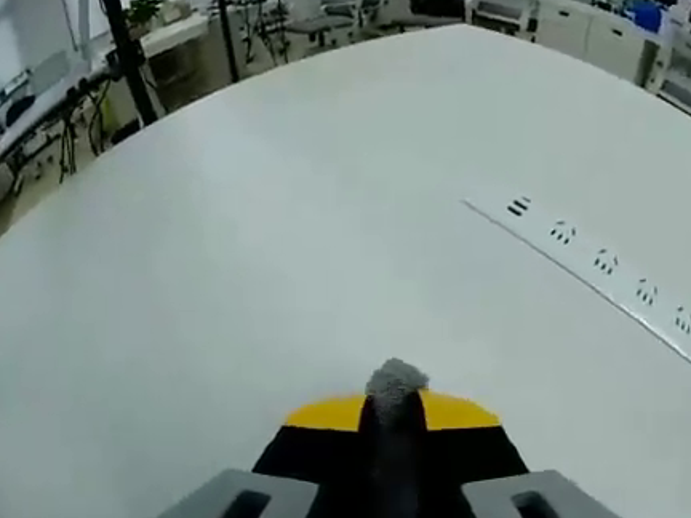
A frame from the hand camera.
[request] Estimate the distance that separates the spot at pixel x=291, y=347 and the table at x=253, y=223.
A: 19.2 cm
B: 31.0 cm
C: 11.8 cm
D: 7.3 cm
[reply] C
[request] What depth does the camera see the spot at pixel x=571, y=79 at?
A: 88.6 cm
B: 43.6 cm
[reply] B
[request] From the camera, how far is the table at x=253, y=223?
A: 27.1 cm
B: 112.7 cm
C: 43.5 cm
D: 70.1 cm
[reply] A
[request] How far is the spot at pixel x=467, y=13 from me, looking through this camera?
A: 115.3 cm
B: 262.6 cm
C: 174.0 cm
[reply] C
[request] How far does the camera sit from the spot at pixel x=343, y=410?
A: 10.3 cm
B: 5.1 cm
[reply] A
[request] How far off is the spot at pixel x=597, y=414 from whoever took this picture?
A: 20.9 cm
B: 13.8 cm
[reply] B
